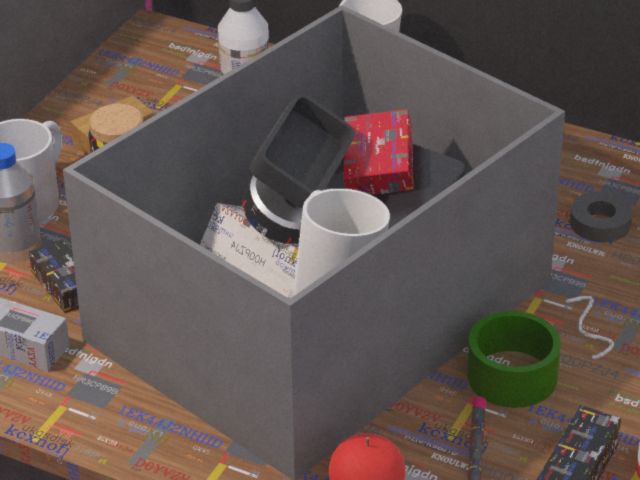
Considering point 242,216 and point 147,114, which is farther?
point 147,114

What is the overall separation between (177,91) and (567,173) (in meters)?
0.488

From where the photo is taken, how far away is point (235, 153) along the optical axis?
80.18 inches

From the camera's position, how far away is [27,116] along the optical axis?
2303 millimetres

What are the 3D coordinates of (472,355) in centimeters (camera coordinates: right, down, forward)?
(15.1, 11.4, 190.0)

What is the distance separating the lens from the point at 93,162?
1.869 metres

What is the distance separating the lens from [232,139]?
2.022 meters

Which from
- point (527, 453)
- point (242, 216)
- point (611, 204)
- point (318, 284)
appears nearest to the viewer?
point (318, 284)

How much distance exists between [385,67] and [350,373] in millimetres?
400

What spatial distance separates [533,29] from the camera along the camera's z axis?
2.298 m

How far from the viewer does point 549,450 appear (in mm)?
1857

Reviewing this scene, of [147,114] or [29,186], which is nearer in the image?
[29,186]

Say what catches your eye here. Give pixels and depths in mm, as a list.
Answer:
- tray (302, 150): 1943 mm

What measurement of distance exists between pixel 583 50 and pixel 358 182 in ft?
1.497

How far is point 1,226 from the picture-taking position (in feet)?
6.741

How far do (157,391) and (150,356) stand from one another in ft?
0.140

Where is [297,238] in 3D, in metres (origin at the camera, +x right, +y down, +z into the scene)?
(-0.023, -0.002, 1.933)

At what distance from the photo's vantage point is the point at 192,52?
2.409 metres
